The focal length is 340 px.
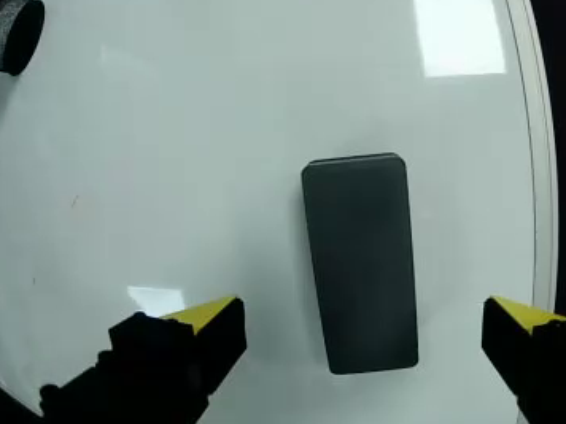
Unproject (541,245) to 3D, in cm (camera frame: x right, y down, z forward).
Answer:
(15.1, 2.4, 15.6)

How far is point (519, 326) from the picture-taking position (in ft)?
0.23

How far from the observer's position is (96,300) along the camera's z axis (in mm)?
249

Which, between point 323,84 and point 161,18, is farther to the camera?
point 161,18

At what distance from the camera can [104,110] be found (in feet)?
0.72

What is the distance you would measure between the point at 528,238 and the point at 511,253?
0.046 feet

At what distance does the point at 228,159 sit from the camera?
197 millimetres

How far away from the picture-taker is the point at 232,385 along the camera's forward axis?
225 millimetres

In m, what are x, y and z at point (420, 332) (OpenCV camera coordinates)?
(0.080, 0.076, 0.183)

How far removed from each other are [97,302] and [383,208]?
246 millimetres

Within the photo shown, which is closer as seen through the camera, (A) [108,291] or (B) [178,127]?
(B) [178,127]

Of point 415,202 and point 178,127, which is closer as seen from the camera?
point 415,202

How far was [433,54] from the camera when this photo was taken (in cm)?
15.7

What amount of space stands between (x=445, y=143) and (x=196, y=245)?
0.16 m

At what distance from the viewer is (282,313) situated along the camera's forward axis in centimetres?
20.4

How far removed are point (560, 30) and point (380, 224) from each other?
173 mm

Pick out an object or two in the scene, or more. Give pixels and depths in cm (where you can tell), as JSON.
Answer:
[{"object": "mesh cup", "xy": [0, 35]}, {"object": "eraser", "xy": [361, 262], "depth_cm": 14.8}, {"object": "whiteboard", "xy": [275, 40], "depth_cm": 17.9}]

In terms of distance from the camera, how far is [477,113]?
0.16 metres
